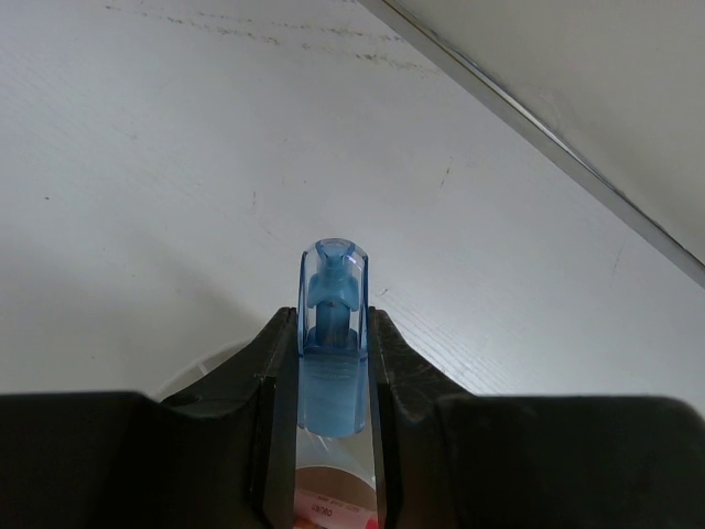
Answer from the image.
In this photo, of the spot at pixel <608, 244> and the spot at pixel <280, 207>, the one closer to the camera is the spot at pixel <280, 207>.
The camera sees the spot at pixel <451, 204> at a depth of 11.7 in.
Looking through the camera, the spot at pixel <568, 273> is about 12.2 in away.
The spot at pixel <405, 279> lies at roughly 11.0 in from the camera.
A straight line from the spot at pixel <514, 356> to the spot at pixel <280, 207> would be 7.2 in long.
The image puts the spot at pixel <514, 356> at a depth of 11.4 in.
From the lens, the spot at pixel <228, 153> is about 10.5 in away.
